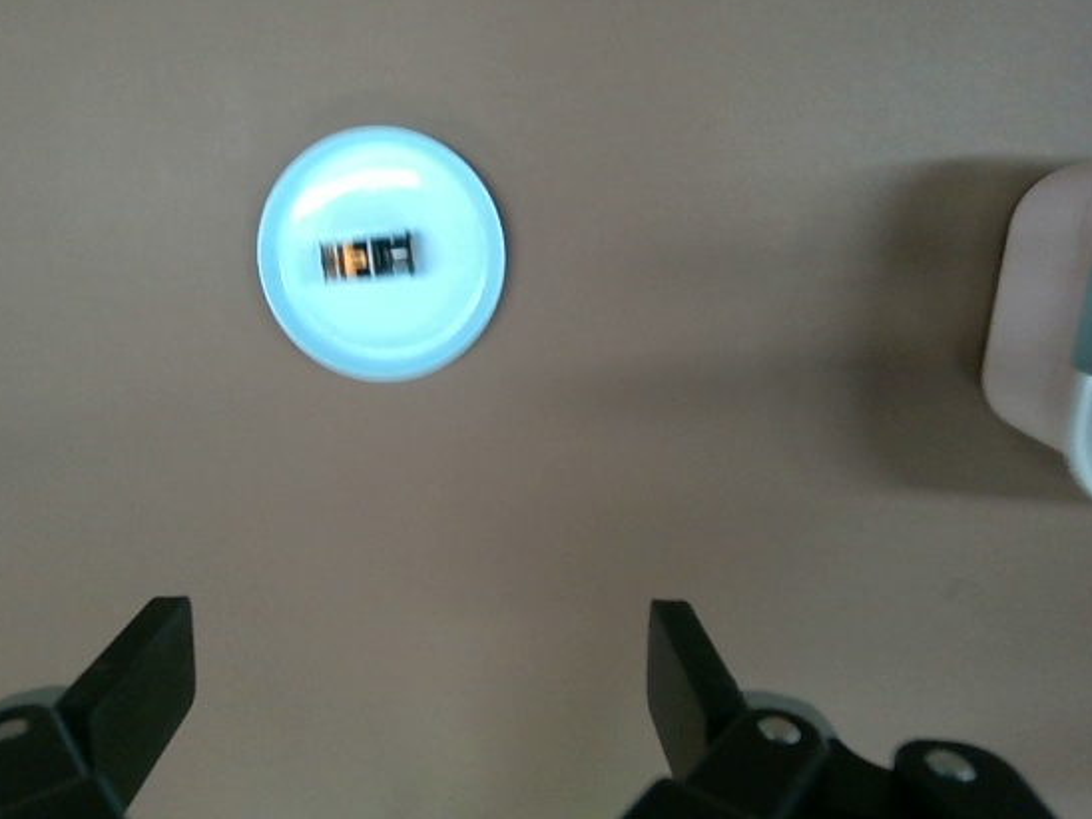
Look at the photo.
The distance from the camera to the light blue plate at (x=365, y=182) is 22.7 in.
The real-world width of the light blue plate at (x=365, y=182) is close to 7.3 in.
